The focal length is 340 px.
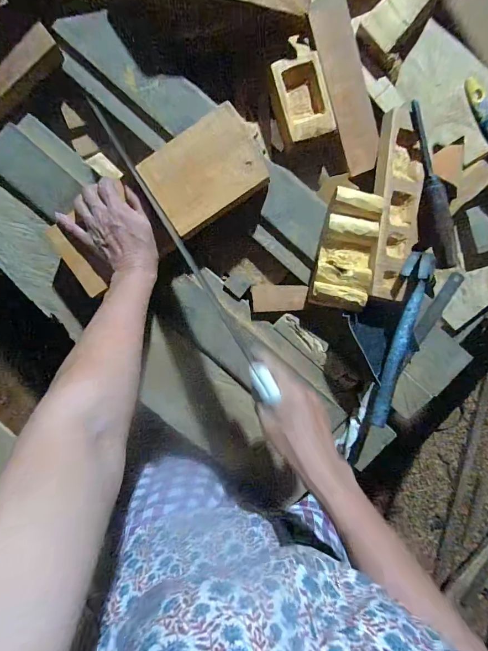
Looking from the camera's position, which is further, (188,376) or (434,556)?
(434,556)

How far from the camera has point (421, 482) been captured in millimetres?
1255

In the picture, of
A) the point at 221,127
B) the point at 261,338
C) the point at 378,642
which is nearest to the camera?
the point at 378,642

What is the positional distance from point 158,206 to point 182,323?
0.548 ft

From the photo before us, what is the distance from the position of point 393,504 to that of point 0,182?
145.6cm

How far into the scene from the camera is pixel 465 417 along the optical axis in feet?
3.994

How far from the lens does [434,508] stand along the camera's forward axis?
4.134 feet

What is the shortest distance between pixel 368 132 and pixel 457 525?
1408 millimetres

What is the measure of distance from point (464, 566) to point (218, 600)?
1.523 m

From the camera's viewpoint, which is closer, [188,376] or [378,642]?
[378,642]

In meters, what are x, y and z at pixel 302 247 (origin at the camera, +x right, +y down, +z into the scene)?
(0.081, -0.110, 0.477)

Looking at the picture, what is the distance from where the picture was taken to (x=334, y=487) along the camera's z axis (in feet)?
1.090

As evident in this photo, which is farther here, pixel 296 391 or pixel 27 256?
pixel 27 256

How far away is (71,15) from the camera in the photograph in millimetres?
446

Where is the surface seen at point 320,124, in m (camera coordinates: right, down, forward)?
(0.102, -0.271, 0.452)

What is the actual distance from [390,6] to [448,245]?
0.320m

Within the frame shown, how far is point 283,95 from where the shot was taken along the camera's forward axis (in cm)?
43.9

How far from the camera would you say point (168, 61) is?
447 mm

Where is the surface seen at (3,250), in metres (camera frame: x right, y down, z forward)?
(-0.353, -0.111, 0.508)

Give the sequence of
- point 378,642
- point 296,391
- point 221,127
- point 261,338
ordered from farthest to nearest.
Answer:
point 261,338, point 221,127, point 296,391, point 378,642

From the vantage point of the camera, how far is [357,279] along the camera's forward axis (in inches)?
17.12

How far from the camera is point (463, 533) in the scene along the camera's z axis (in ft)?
4.121

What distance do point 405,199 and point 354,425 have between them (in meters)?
0.324
